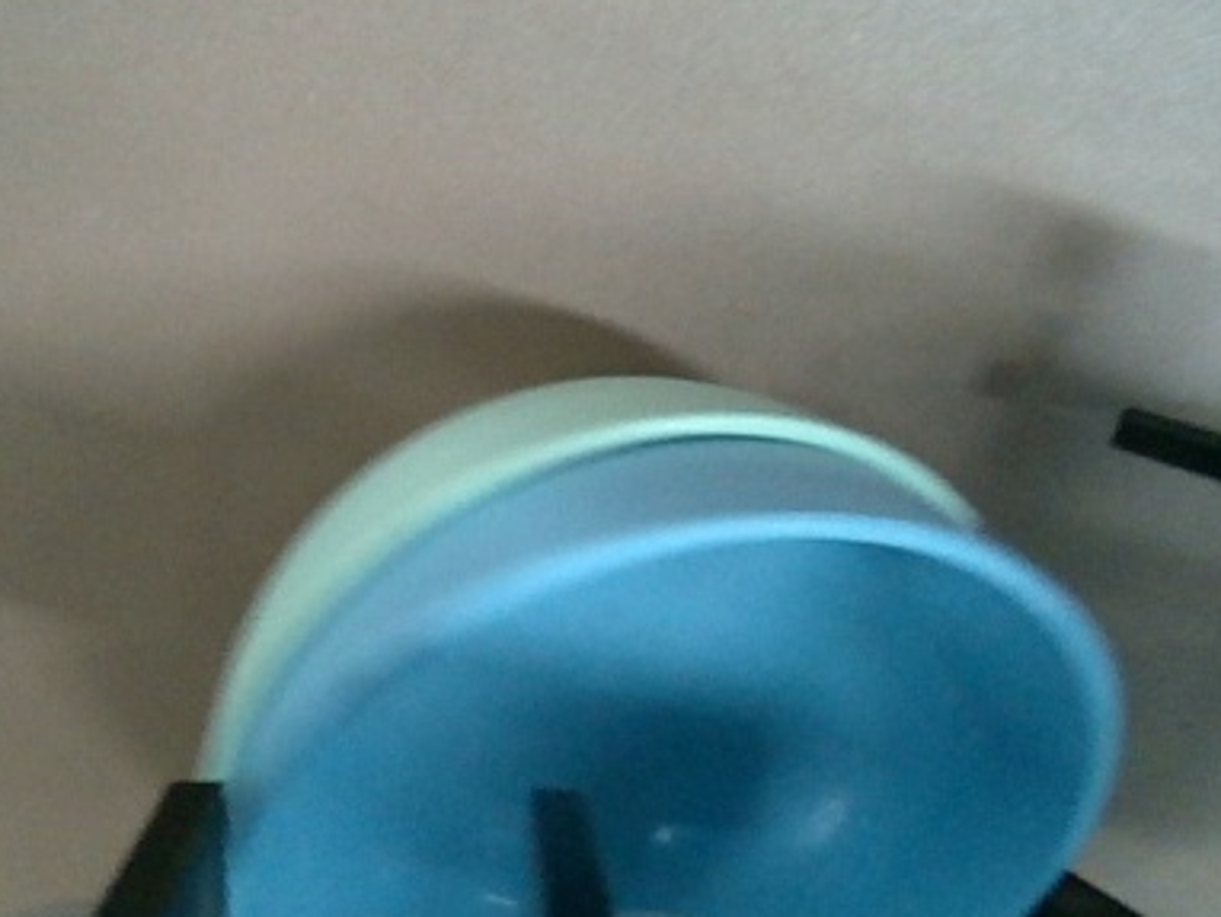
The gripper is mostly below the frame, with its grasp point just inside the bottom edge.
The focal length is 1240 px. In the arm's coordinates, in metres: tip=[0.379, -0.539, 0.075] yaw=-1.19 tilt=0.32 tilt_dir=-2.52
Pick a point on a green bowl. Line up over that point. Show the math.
Green bowl: pixel (378, 516)
Where the gripper would land: (367, 723)
Gap right in the image ≈ 0.003 m
Gap up in the image ≈ 0.045 m
Image right, in the arm's axes = (cos(yaw), sin(yaw)) = (cos(-1.19), sin(-1.19)) = (0.372, -0.928)
Image up, in the arm's axes = (-sin(yaw), cos(yaw)) = (0.928, 0.372)
Move = gap right × image right + gap up × image up = 0.003 × (0.372, -0.928) + 0.045 × (0.928, 0.372) = (0.043, 0.014) m
Target = tip + move = (0.379, -0.539) + (0.043, 0.014) = (0.422, -0.525) m
Distance to move = √(0.043² + 0.014²) = 0.045 m
Lined up already (within 0.02 m)? 0.045 ≥ 0.02, so no
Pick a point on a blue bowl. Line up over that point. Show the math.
Blue bowl: pixel (698, 771)
Where the gripper would land: (367, 723)
Gap right in the image ≈ 0.058 m
Gap up in the image ≈ -0.020 m
Image right, in the arm's axes = (cos(yaw), sin(yaw)) = (cos(-1.19), sin(-1.19)) = (0.372, -0.928)
Image up, in the arm's axes = (-sin(yaw), cos(yaw)) = (0.928, 0.372)
Move = gap right × image right + gap up × image up = 0.058 × (0.372, -0.928) + (-0.020) × (0.928, 0.372) = (0.003, -0.061) m
Target = tip + move = (0.379, -0.539) + (0.003, -0.061) = (0.382, -0.600) m
Distance to move = √(0.003² + (-0.061)²) = 0.061 m
Lined up already (within 0.02 m)? 0.061 ≥ 0.02, so no
